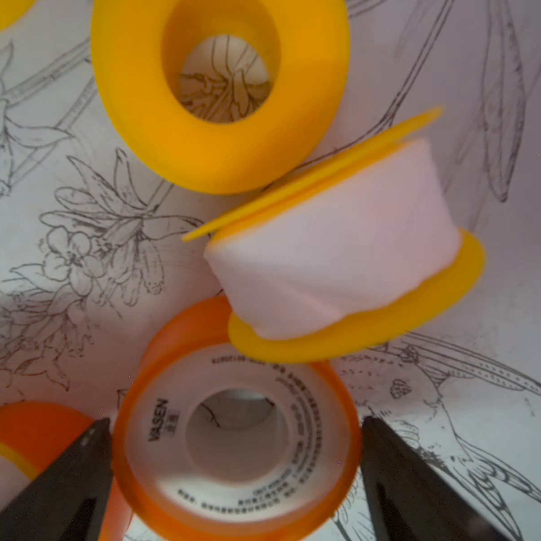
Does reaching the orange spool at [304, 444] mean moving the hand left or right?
From the hand's current position, the orange spool at [304, 444] is to the right.

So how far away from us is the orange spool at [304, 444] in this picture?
Measured from the camera, the orange spool at [304, 444] is 8.7 centimeters away.

